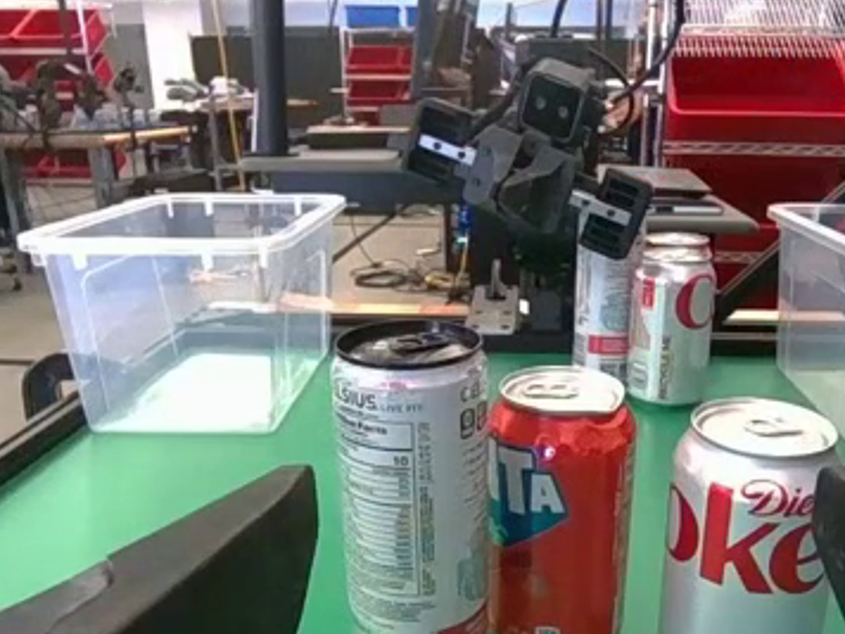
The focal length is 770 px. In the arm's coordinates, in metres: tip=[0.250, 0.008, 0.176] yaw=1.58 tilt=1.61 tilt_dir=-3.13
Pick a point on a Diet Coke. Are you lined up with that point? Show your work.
Diet Coke: at (746, 556)
Going straight down, the gripper lands: below the image
Offset right in the image ≈ 0.079 m
Offset up in the image ≈ 0.145 m
Image right, in the arm's axes = (cos(yaw), sin(yaw)) = (cos(1.58), sin(1.58)) = (-0.009, 1.000)
Image up, in the arm's axes = (-sin(yaw), cos(yaw)) = (-1.000, -0.009)
Move = offset right × image right + offset up × image up = 0.079 × (-0.009, 1.000) + 0.145 × (-1.000, -0.009) = (-0.146, 0.078) m
New position = tip + move = (0.250, 0.008) + (-0.146, 0.078) = (0.104, 0.086) m
Distance to move = √((-0.146)² + 0.078²) = 0.166 m
Lined up (within 0.02 m)? 0.166 ≥ 0.02, so no
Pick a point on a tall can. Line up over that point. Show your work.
Tall can: at (409, 516)
Going straight down, the gripper lands: below the image
Offset right in the image ≈ -0.042 m
Offset up in the image ≈ 0.144 m
Image right, in the arm's axes = (cos(yaw), sin(yaw)) = (cos(1.58), sin(1.58)) = (-0.009, 1.000)
Image up, in the arm's axes = (-sin(yaw), cos(yaw)) = (-1.000, -0.009)
Move = offset right × image right + offset up × image up = -0.042 × (-0.009, 1.000) + 0.144 × (-1.000, -0.009) = (-0.144, -0.043) m
New position = tip + move = (0.250, 0.008) + (-0.144, -0.043) = (0.106, -0.035) m
Distance to move = √((-0.144)² + (-0.043)²) = 0.150 m
Lined up before moving (within 0.02 m)? 0.150 ≥ 0.02, so no
